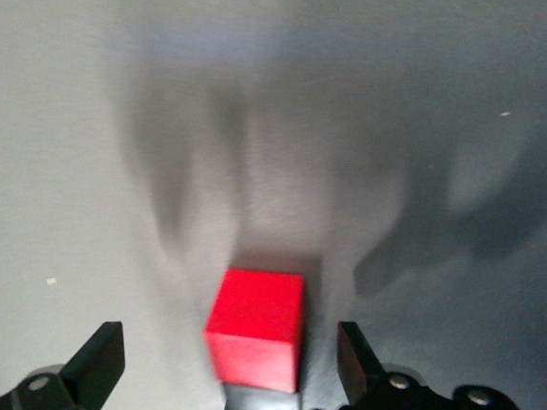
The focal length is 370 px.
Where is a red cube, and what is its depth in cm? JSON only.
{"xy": [254, 327], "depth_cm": 13.6}
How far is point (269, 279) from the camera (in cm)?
15.5
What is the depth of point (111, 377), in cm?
13.8
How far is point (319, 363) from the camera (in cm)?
18.6
